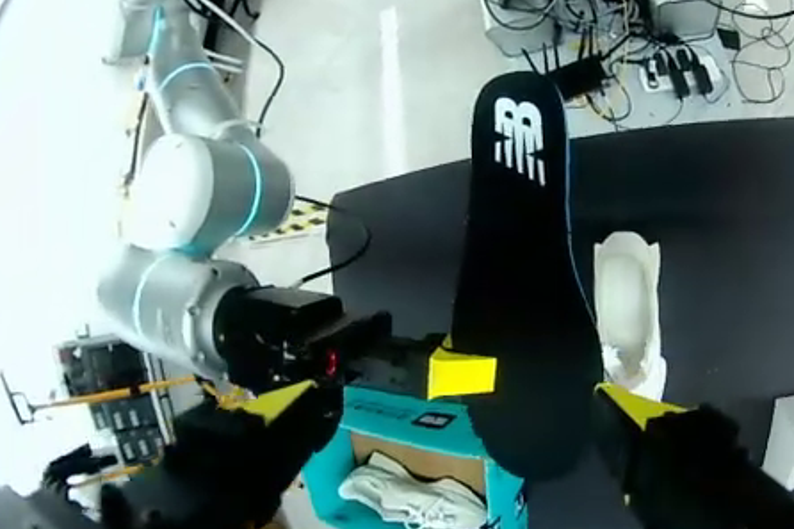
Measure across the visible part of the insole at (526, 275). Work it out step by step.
Actual span ~ 6.6 cm
Opposite edges: (458, 286), (573, 269)
Span in pixels = sqrt((573 - 458)**2 + (286 - 269)**2) = 116 px
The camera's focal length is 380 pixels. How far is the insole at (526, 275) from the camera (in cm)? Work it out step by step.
Distance from the camera = focal length * actual span / span in pixels = 380 * 6.6 / 116 = 21.6 cm
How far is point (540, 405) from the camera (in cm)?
20.5
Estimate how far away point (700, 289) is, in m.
0.430
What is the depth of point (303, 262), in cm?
193.9
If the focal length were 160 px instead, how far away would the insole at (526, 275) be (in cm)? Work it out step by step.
Distance from the camera = focal length * actual span / span in pixels = 160 * 6.6 / 116 = 9.1 cm
